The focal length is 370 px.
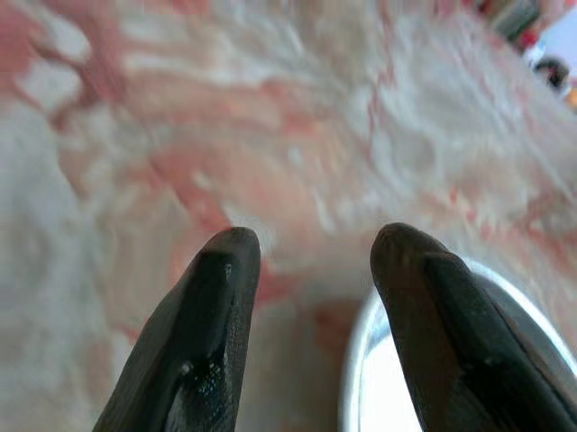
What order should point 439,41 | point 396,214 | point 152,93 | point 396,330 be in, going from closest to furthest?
point 396,330, point 152,93, point 396,214, point 439,41

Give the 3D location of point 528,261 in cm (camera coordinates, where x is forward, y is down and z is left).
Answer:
(32.7, 3.9, -21.2)

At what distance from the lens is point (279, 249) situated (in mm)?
193

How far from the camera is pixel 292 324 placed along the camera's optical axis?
175mm

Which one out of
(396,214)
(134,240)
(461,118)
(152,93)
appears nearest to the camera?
(134,240)

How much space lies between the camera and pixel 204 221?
17.8 centimetres

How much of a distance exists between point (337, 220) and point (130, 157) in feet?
0.396

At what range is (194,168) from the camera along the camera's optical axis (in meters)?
0.190

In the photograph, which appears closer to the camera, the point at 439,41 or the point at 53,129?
the point at 53,129

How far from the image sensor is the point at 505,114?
1.594ft

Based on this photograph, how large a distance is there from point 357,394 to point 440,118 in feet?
0.989

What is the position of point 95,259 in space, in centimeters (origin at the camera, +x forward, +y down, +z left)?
(14.5, 1.6, 7.8)

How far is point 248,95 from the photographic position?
23.8 centimetres

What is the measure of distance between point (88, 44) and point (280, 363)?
18.9cm

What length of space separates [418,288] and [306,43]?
28.4cm

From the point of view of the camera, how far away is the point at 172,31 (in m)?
0.230

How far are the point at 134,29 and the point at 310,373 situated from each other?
213 mm

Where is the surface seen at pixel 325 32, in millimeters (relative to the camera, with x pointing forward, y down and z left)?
(332, -168, -30)

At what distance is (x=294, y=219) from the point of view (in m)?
0.208

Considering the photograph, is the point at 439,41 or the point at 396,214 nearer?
the point at 396,214

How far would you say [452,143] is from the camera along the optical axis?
1.175 ft

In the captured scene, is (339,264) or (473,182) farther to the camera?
(473,182)

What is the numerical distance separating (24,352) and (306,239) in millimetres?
132
